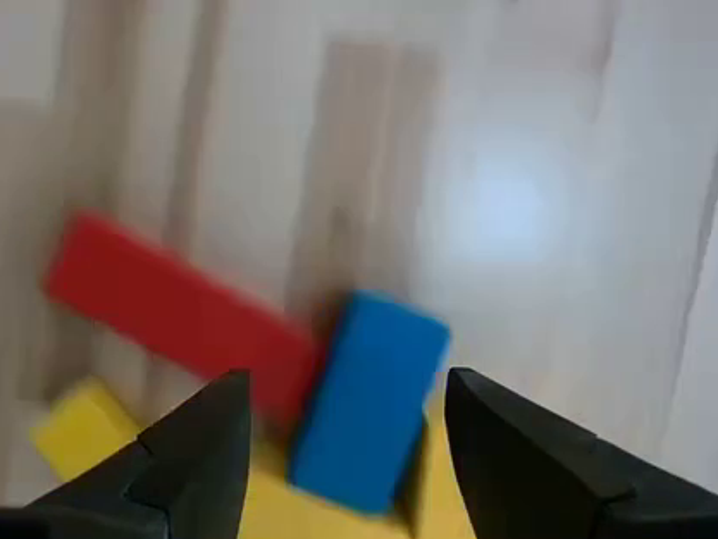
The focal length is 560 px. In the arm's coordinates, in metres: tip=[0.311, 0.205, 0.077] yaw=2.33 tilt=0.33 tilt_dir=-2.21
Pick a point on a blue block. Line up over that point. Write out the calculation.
Blue block: at (371, 400)
Going straight down, the gripper lands at: (343, 361)
Error right in the picture ≈ 0.008 m
Error up in the picture ≈ -0.012 m
Picture right, in the arm's axes = (cos(yaw), sin(yaw)) = (cos(2.33), sin(2.33)) = (-0.688, 0.725)
Picture up, in the arm's axes = (-sin(yaw), cos(yaw)) = (-0.725, -0.688)
Move = error right × picture right + error up × picture up = 0.008 × (-0.688, 0.725) + (-0.012) × (-0.725, -0.688) = (0.003, 0.014) m
New position = tip + move = (0.311, 0.205) + (0.003, 0.014) = (0.314, 0.219) m
Distance to move = √(0.003² + 0.014²) = 0.014 m
Lined up before the move (within 0.02 m)? 0.014 < 0.02, so yes
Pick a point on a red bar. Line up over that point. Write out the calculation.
Red bar: at (173, 314)
Going straight down, the gripper lands at: (343, 361)
Error right in the picture ≈ -0.051 m
Error up in the picture ≈ 0.011 m
Picture right, in the arm's axes = (cos(yaw), sin(yaw)) = (cos(2.33), sin(2.33)) = (-0.688, 0.725)
Picture up, in the arm's axes = (-sin(yaw), cos(yaw)) = (-0.725, -0.688)
Move = error right × picture right + error up × picture up = -0.051 × (-0.688, 0.725) + 0.011 × (-0.725, -0.688) = (0.027, -0.045) m
New position = tip + move = (0.311, 0.205) + (0.027, -0.045) = (0.338, 0.160) m
Distance to move = √(0.027² + (-0.045)²) = 0.052 m
Lined up before the move (within 0.02 m)? 0.052 ≥ 0.02, so no
